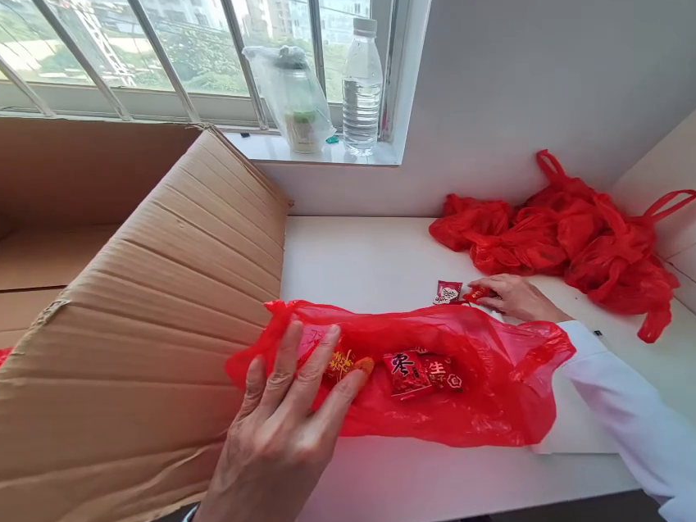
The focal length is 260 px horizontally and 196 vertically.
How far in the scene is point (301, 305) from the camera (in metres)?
0.20

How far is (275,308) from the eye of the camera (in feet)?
0.58

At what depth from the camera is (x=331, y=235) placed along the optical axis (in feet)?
1.86

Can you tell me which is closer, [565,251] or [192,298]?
[192,298]

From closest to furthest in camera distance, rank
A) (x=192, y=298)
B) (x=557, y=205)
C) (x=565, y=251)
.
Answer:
(x=192, y=298), (x=565, y=251), (x=557, y=205)

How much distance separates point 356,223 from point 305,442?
1.597 feet

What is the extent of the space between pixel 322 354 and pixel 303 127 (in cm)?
49.1

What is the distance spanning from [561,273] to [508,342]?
1.013 ft

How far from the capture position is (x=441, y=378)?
315 mm

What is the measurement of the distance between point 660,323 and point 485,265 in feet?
0.94

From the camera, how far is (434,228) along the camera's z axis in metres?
0.53

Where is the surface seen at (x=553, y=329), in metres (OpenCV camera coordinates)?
(0.200, 0.088, 0.224)

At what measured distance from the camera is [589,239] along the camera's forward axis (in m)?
0.43

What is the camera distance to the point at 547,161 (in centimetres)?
46.3

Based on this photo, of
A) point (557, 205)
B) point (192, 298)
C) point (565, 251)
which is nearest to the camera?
point (192, 298)

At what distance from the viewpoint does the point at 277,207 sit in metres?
0.49

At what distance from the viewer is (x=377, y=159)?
0.52 m

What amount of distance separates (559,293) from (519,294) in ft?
0.60

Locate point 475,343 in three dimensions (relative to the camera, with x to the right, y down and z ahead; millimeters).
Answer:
(153, 131, 290)

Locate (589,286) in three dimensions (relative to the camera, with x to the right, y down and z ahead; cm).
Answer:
(45.7, 6.4, 42.7)

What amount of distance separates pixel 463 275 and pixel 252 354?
0.56 meters

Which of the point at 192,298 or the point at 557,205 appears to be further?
the point at 557,205
